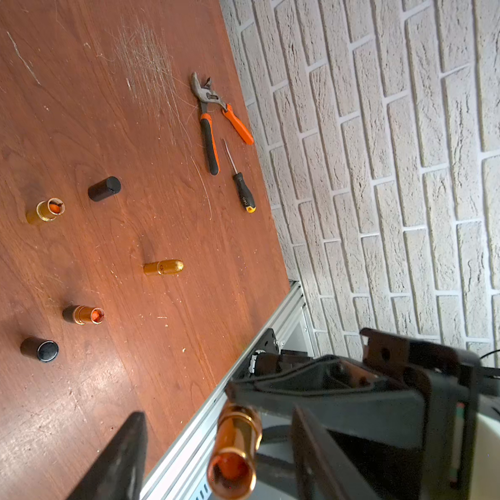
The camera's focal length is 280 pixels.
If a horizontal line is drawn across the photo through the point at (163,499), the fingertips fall above it.
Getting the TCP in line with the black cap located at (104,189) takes 146 millimeters to the left and 2 millimeters up.
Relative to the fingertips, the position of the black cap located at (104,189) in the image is higher.
